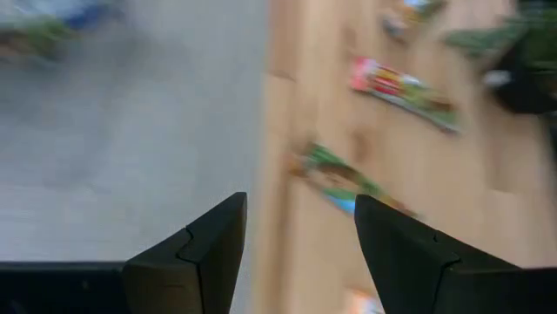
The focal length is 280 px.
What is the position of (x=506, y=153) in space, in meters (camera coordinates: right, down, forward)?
(0.265, -0.007, 0.328)

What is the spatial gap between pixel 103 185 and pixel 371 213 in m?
0.197

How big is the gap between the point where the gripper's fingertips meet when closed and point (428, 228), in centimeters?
4.5

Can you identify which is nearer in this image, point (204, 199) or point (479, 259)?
point (479, 259)

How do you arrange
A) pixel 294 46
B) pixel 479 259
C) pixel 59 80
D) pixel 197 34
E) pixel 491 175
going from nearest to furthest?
pixel 479 259, pixel 59 80, pixel 197 34, pixel 294 46, pixel 491 175

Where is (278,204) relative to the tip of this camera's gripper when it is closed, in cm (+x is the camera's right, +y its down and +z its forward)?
(-1.2, 1.8, 12.7)

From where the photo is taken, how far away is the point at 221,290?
0.074 meters

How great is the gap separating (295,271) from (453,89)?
285mm

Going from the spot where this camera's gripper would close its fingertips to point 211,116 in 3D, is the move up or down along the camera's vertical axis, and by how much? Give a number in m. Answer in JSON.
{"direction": "up", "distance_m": 0.056}

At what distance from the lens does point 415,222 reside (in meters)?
0.080

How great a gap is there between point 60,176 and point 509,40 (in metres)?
0.456

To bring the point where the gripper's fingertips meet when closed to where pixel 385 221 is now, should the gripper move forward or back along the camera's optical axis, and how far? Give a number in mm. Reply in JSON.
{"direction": "back", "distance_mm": 27}

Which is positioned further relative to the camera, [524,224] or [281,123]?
[524,224]

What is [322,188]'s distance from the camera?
0.244m

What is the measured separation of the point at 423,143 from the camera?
0.978 ft

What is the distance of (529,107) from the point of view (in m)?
0.326

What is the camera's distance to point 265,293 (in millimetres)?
214

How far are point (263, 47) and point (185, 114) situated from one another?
10.5cm

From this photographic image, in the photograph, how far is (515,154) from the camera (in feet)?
1.090

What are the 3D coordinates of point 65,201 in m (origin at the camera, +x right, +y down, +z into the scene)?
(-0.152, 0.029, 0.197)

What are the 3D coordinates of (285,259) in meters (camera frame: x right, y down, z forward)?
(0.004, 0.080, 0.226)

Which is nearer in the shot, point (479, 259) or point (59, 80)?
point (479, 259)

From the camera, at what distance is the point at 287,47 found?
0.943ft

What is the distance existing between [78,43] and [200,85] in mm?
103

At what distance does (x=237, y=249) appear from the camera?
90 mm

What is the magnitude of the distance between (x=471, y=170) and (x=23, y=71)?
423 mm

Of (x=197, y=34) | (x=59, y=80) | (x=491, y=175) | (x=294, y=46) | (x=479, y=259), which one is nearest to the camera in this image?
(x=479, y=259)
